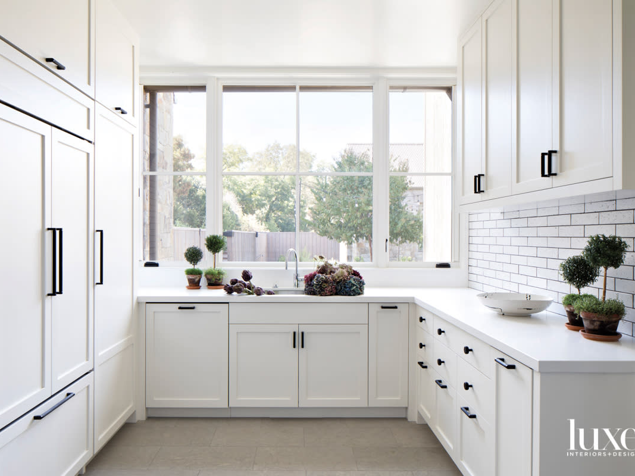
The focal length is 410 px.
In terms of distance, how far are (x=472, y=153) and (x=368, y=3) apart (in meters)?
1.10

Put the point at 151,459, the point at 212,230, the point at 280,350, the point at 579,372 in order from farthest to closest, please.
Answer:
the point at 212,230 → the point at 280,350 → the point at 151,459 → the point at 579,372

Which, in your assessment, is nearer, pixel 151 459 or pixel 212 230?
pixel 151 459

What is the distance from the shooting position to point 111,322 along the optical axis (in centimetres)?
240

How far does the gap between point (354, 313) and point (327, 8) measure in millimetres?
1959

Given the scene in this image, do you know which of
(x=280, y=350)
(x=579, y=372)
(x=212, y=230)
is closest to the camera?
(x=579, y=372)

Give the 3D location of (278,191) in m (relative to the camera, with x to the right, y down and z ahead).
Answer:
(-0.34, -0.40, 3.51)

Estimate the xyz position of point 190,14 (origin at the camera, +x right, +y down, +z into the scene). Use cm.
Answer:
(-79, -139, 254)

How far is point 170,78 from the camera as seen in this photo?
3.43 meters

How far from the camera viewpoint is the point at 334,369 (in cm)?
288

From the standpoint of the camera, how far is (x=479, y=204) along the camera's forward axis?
100.0 inches

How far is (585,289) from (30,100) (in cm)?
268

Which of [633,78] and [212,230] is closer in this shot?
[633,78]

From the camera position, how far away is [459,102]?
2823mm

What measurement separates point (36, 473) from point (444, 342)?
202cm

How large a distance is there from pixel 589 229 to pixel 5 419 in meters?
2.66

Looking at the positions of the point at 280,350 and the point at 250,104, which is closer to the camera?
the point at 280,350

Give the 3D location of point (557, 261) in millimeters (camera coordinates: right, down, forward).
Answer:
(1330, 131, 2342)

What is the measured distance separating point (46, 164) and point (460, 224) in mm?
3014

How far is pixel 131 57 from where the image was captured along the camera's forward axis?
2.67m

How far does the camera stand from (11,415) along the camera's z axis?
1512 mm

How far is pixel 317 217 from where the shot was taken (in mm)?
3518

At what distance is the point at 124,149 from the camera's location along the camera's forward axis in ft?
8.50
